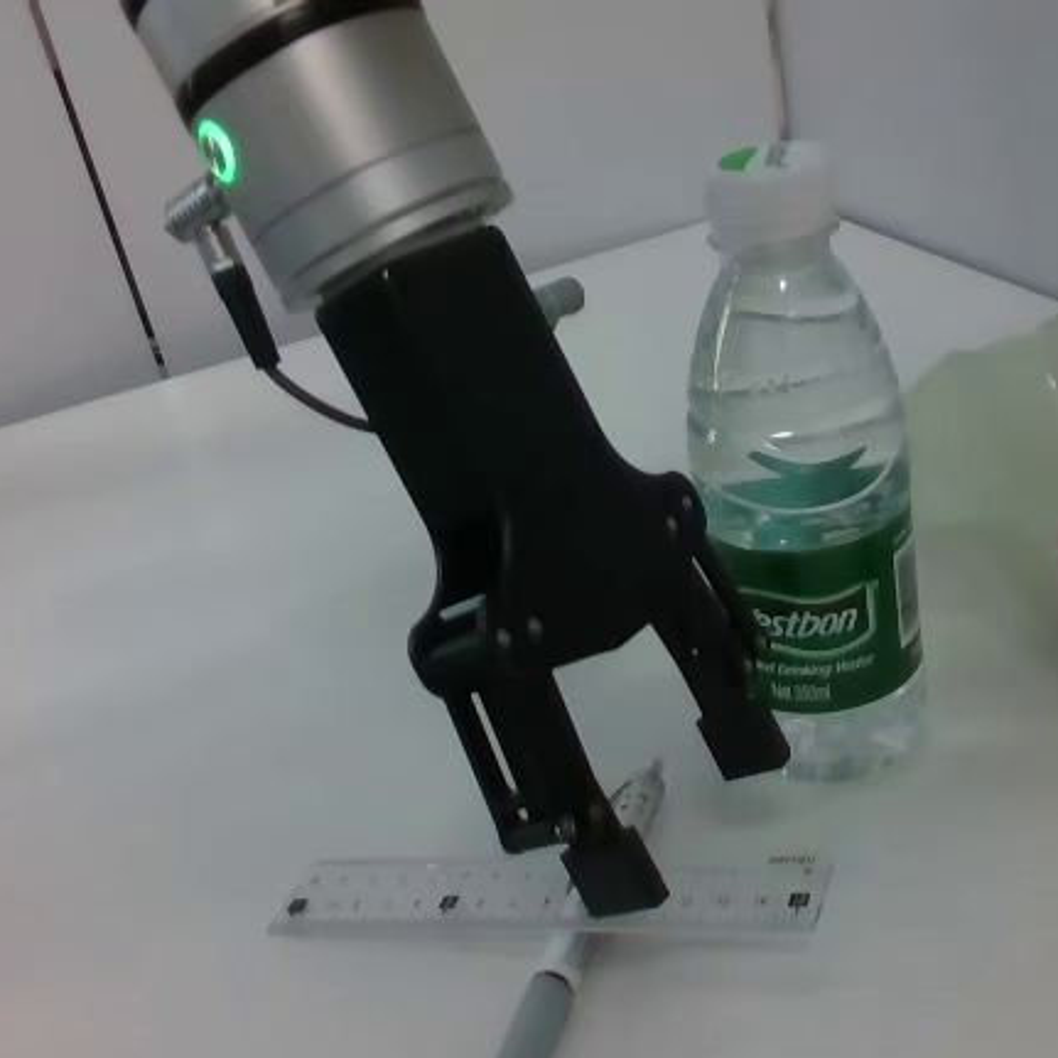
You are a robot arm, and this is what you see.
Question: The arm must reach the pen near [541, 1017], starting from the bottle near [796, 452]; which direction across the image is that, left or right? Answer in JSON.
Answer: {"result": "left"}

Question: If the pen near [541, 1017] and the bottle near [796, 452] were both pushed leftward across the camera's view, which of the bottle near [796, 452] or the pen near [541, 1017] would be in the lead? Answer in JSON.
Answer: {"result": "the pen"}

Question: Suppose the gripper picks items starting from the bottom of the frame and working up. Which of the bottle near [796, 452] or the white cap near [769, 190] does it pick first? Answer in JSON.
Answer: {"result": "the bottle"}

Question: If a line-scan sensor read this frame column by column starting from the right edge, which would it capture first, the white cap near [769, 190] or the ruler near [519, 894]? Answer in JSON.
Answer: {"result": "the white cap"}

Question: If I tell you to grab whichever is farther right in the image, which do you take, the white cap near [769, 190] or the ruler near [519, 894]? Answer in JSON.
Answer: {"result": "the white cap"}

